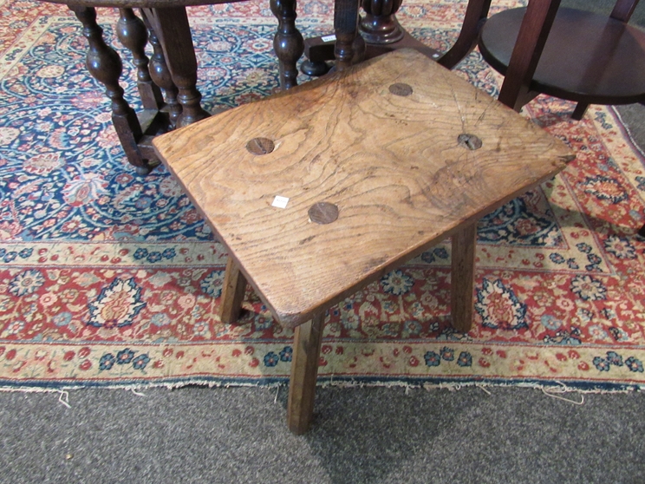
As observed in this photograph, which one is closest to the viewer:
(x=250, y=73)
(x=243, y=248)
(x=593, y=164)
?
(x=243, y=248)

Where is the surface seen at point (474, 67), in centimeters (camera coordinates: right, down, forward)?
(68, -79, 196)

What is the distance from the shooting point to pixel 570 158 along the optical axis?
766mm

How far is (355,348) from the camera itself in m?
1.06

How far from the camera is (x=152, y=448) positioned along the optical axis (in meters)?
0.91

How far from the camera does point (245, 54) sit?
207cm

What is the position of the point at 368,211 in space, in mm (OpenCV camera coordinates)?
(72, -47, 672)

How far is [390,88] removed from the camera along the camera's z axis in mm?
903

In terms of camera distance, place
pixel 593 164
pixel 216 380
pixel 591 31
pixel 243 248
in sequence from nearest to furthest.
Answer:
pixel 243 248 → pixel 216 380 → pixel 591 31 → pixel 593 164

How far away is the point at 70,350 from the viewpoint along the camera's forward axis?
1053mm

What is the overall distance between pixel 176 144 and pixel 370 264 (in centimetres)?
42

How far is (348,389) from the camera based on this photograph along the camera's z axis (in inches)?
39.3

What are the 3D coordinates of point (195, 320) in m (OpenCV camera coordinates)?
(-0.32, 0.20, 1.11)

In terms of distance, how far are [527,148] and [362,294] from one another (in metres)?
0.56

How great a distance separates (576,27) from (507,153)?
823 mm

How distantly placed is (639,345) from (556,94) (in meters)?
0.65

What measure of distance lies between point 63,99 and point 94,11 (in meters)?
0.77

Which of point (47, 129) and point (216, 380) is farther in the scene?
point (47, 129)

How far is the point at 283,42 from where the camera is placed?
51.8 inches

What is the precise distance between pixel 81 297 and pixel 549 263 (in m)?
1.28

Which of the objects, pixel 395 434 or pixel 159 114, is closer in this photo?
pixel 395 434

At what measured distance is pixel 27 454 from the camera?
2.95 ft

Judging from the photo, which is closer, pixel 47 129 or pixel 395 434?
pixel 395 434
